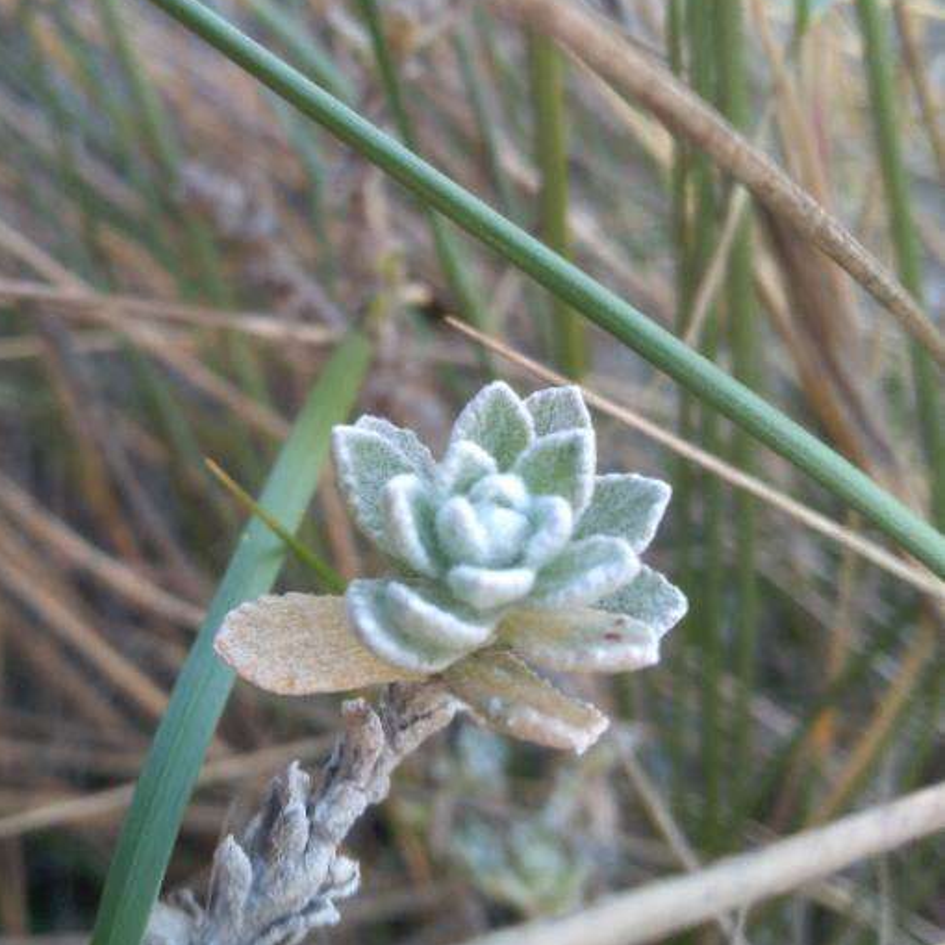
### Checking: how far is the silvery plant rosette located at (480, 571) from my camera right now, in inches?
The picture puts the silvery plant rosette located at (480, 571) at a depth of 5.0 inches.

### Tell me the distance from the viewpoint to the dead leaf located at (301, 647). Use inches.
The dead leaf located at (301, 647) appears at a camera distance of 5.2 inches.

### What's the camera's distance to the woolly leaf located at (580, 640), in inches?
Seen from the camera, the woolly leaf located at (580, 640) lies at a depth of 5.1 inches.

